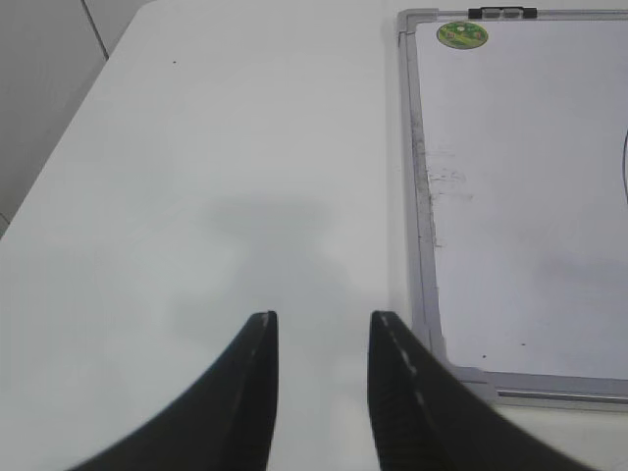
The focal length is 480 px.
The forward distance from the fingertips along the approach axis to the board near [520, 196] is 27.5 centimeters.
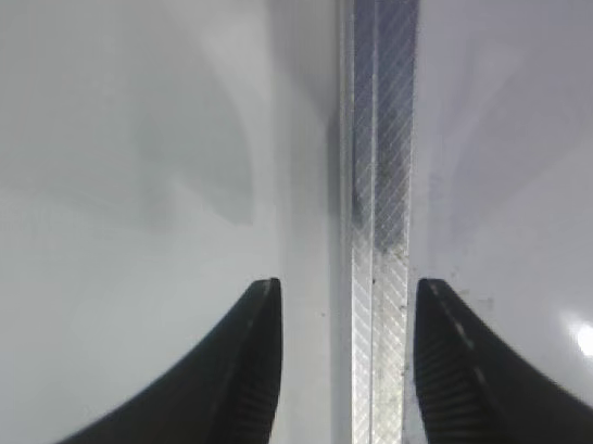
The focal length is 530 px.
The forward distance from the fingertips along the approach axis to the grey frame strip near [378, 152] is 4.1 centimeters.
